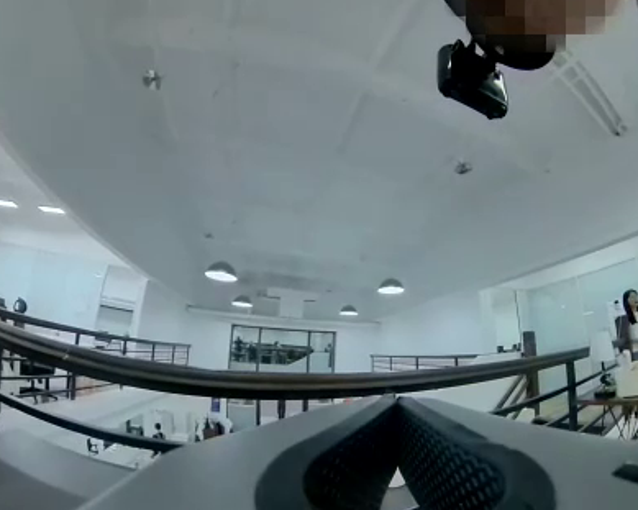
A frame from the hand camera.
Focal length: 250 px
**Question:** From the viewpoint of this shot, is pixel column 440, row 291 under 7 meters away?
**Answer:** yes

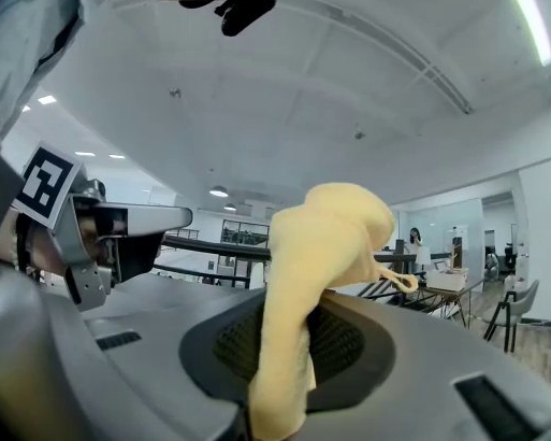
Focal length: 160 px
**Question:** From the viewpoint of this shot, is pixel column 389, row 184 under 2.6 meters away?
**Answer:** no

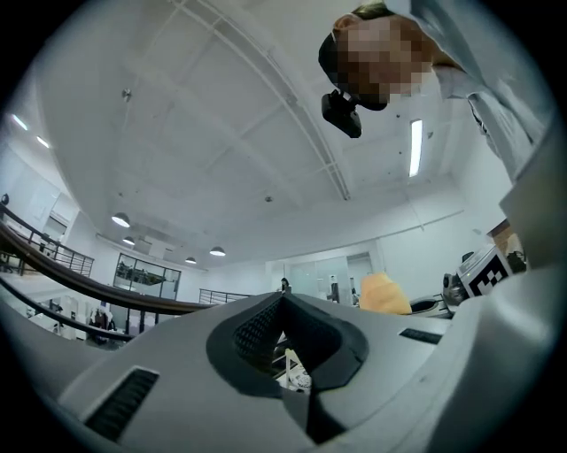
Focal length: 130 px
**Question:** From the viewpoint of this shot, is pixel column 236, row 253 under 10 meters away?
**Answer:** yes

